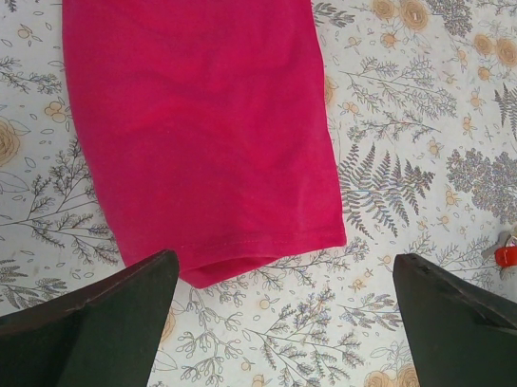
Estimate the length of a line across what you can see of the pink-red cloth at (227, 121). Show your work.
True size ≈ 21.1 cm
Edge pixels: (81, 141), (324, 109)
Size in the image = √((324 − 81)² + (141 − 109)²) = 245 px
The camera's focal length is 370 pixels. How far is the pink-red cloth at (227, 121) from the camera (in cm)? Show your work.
Distance = focal length × true size / size in the image = 370 × 21.1 / 245 = 31.9 cm
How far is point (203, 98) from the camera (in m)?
0.31
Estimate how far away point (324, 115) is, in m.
0.35
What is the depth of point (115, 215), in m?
0.28
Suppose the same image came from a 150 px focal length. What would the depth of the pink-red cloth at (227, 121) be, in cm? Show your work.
Distance = focal length × true size / size in the image = 150 × 21.1 / 245 = 12.9 cm
